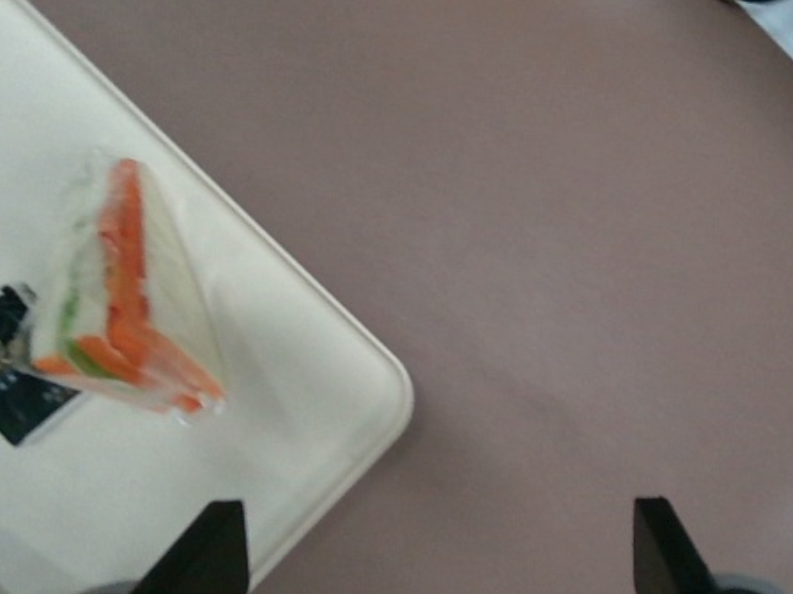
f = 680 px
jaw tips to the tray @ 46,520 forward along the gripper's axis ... 22 cm
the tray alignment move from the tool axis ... Left: 25 cm, then down: 12 cm
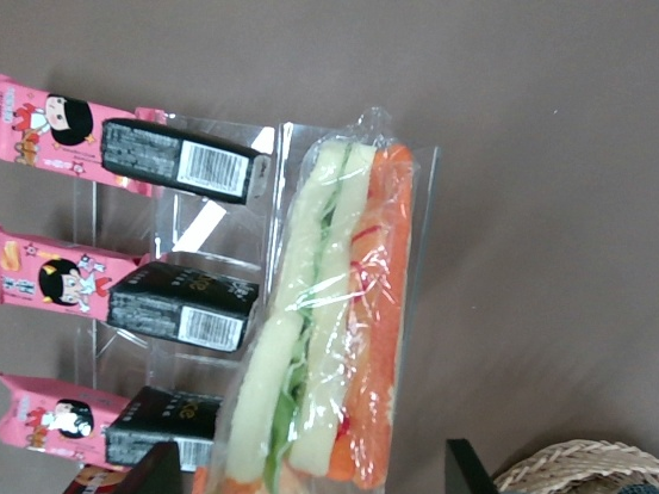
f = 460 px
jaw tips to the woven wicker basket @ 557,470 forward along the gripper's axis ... 21 cm
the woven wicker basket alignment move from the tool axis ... Right: 18 cm, then down: 13 cm
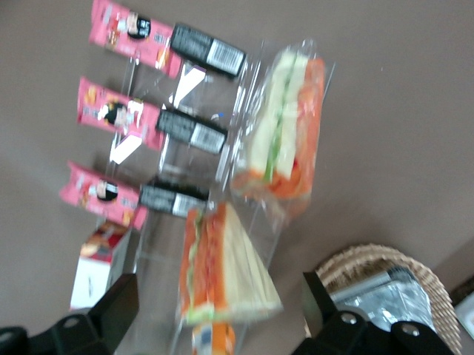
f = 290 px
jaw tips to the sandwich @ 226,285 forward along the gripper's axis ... 6 cm
